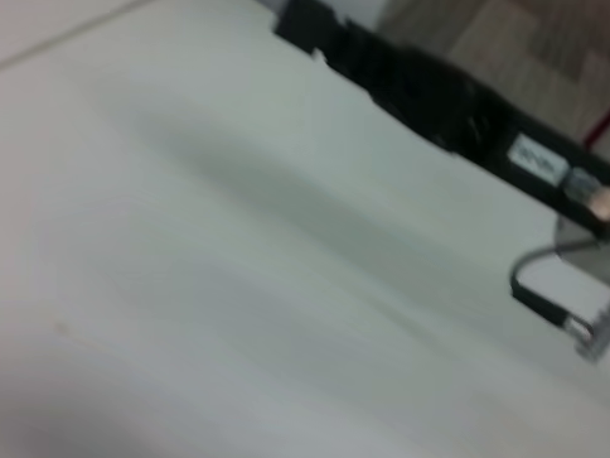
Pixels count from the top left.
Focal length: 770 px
Need depth of pixel 343,249 from the camera. Answer in millimeters. Just the number.
Answer: 468
How far is pixel 342,432 located from pixel 184,208 (millimeters)? Just the number.
Answer: 154
is pixel 342,432 more distant from the lens than pixel 184,208
Answer yes or no.
Answer: no
Depth to pixel 11,415, please. Answer in millimeters. Just the number.
Answer: 308
How much farther from the camera is pixel 190,41 than pixel 216,193 (millimeters)? Just the number.
Answer: 108
Compute the depth of pixel 264,395 in camera coordinates. Answer in millimeters. Just the number.
Answer: 367
